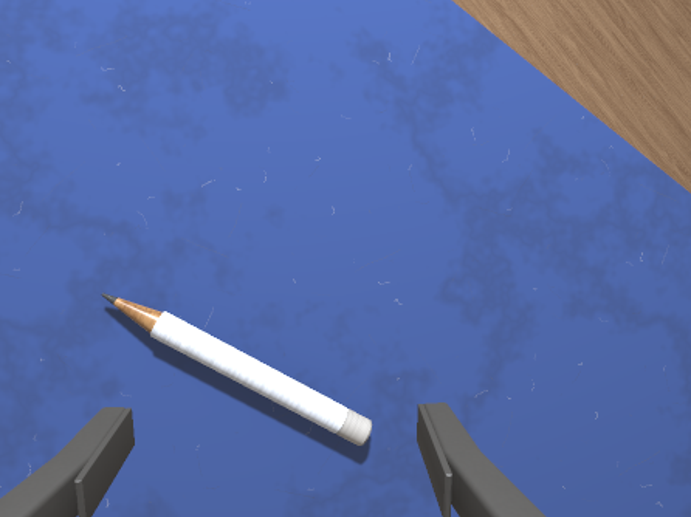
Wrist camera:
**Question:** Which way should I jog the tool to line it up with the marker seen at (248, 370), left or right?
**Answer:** The answer is left.

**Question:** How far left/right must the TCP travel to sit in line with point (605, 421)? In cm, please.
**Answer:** Maybe 15.2 cm right.

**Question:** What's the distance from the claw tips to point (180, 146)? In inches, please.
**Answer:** Distance is 6.3 in.

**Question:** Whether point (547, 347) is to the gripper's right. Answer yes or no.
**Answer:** yes

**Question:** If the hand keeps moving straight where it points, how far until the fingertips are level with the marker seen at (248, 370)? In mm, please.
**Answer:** It's 101 mm.

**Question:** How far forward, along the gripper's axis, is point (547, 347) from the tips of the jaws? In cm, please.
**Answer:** Close to 12.9 cm.

